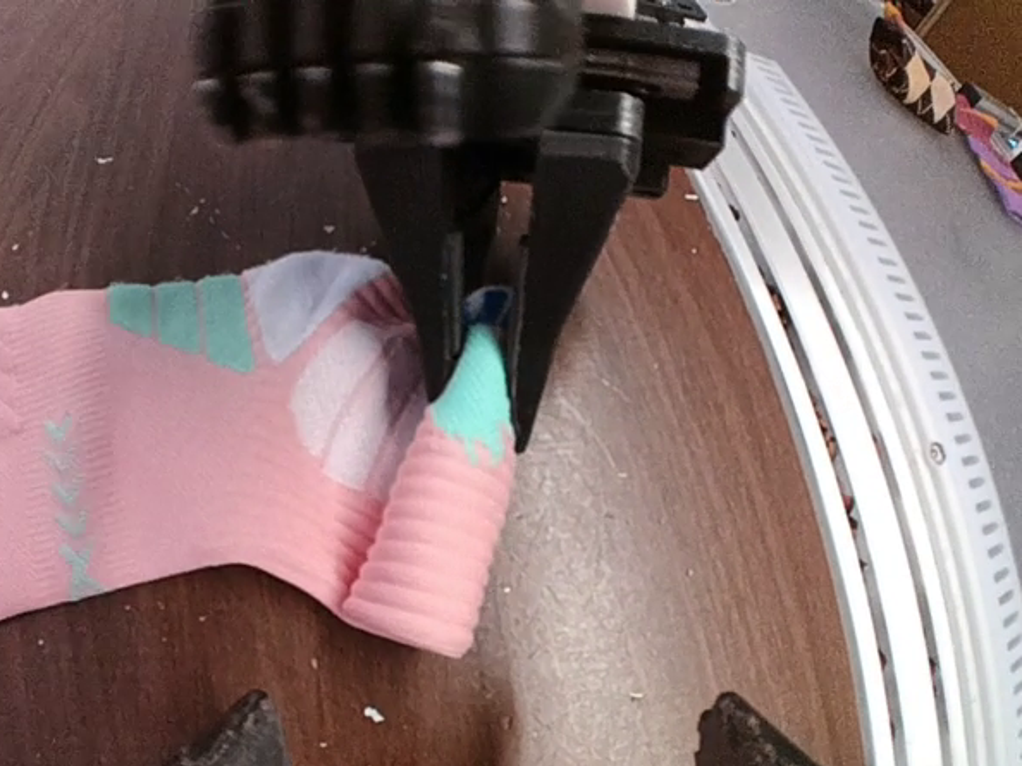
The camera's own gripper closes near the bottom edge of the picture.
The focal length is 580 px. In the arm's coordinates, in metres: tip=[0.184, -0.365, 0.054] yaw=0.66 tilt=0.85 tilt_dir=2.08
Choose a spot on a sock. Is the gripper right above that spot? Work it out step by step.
Sock: pixel (124, 434)
Going straight down, the gripper lands at: (460, 711)
Error right in the picture ≈ -0.094 m
Error up in the picture ≈ 0.062 m
Picture right, in the arm's axes = (cos(yaw), sin(yaw)) = (cos(0.66), sin(0.66)) = (0.790, 0.613)
Picture up, in the arm's axes = (-sin(yaw), cos(yaw)) = (-0.613, 0.790)
Move = error right × picture right + error up × picture up = -0.094 × (0.790, 0.613) + 0.062 × (-0.613, 0.790) = (-0.112, -0.009) m
Goal = tip + move = (0.184, -0.365) + (-0.112, -0.009) = (0.072, -0.374) m
Distance to move = √((-0.112)² + (-0.009)²) = 0.112 m
Lined up (within 0.02 m)? 0.112 ≥ 0.02, so no
